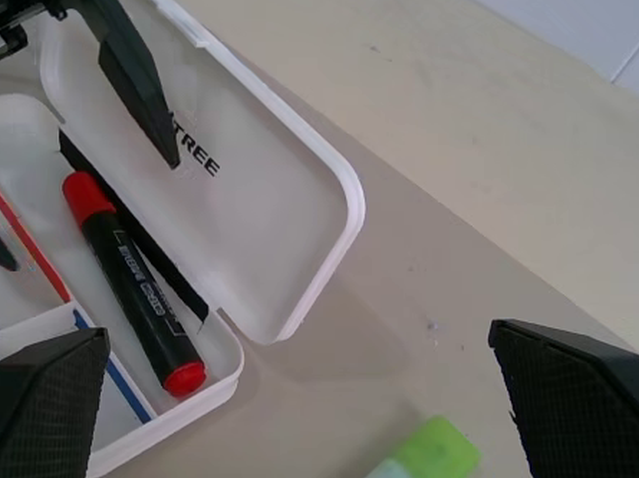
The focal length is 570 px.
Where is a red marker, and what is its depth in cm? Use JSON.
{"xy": [134, 280], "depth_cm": 22.8}
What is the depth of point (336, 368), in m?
0.24
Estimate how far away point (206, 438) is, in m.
0.21
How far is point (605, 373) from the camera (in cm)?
7.2
